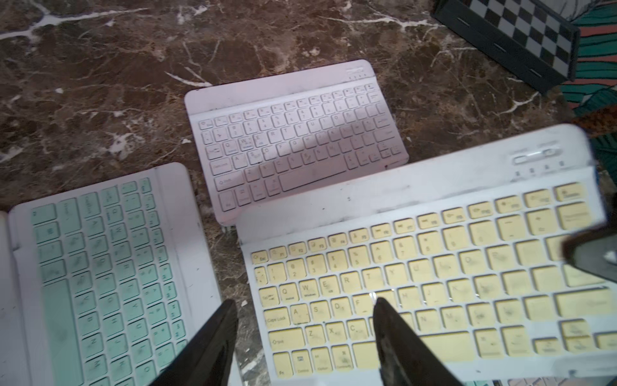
> How far are the gripper fingertips from the yellow keypad at [427, 220] (centimeters)? Number only.
11.1
> how far forward must the claw go to be level with the lengthwise mint keypad at [108, 275]
Answer in centimeters. Number only.
8.0
> Does the end effector need a leftward or rightward shift to align with the lengthwise mint keypad at [108, 275]?
left
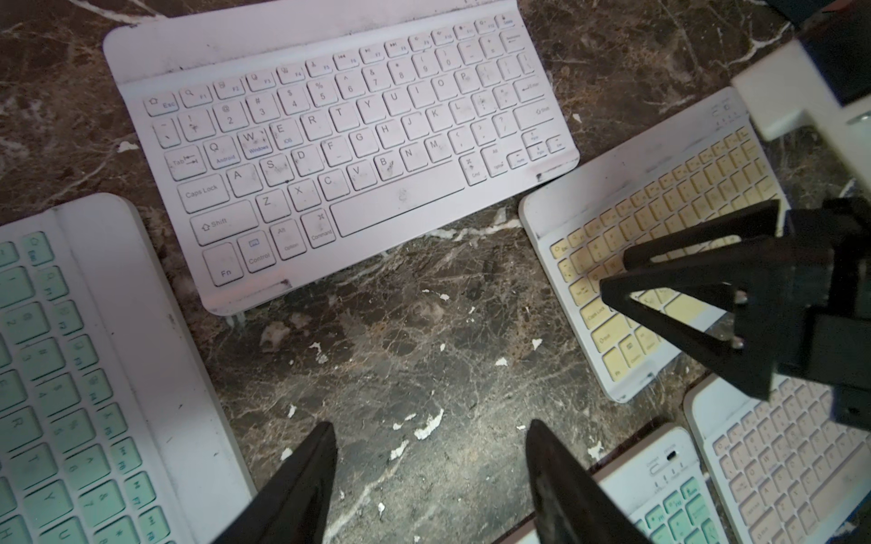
> How far are the gripper fingertips from the lengthwise mint keypad at [77, 490] (centimeters)? Number only.
16.8
